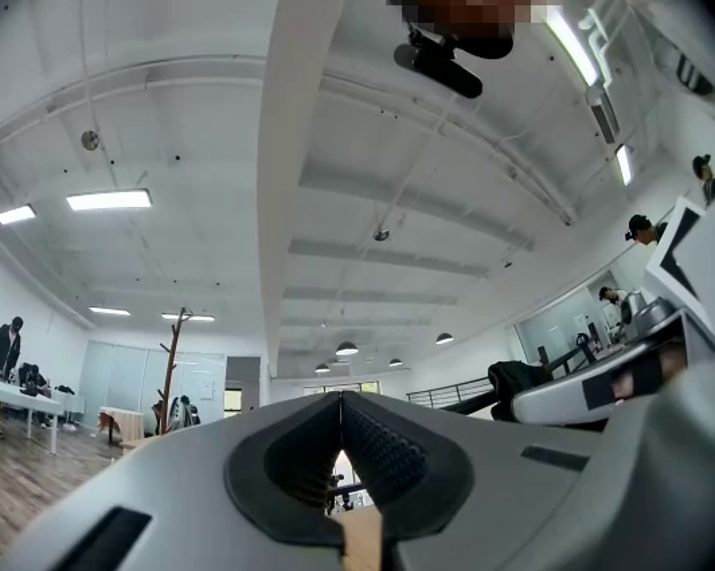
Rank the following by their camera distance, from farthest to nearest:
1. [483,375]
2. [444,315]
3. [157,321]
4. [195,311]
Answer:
[444,315] → [483,375] → [195,311] → [157,321]

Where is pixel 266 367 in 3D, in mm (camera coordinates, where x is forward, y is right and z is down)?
(4865, -2403, 2194)

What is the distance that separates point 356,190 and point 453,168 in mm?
1435

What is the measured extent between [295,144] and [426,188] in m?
2.548

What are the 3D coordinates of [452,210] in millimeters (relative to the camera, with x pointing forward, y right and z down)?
(3299, 1643, -1302)

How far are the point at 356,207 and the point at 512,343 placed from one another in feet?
20.463

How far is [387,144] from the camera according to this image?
7.324 feet

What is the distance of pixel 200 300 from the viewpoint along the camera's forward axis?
14.194ft

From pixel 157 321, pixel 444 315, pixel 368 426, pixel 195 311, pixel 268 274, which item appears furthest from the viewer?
pixel 444 315

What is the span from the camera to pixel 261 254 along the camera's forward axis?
4.563 feet

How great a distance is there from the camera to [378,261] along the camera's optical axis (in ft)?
13.451

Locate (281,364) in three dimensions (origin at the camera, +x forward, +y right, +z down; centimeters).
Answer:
(614.5, -248.7, 262.7)

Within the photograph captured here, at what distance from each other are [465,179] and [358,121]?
1.838 m

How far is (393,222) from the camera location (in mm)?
3377

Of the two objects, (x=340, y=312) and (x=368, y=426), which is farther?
(x=340, y=312)

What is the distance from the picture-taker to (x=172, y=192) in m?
2.049

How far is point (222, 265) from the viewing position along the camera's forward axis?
3524 mm

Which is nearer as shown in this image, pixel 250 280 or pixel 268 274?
pixel 268 274

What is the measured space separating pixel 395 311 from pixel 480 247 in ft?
9.912

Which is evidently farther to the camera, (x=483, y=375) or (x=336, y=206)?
(x=483, y=375)

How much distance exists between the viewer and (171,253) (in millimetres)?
2917

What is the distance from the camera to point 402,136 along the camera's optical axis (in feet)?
7.086

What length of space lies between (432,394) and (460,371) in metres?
1.228
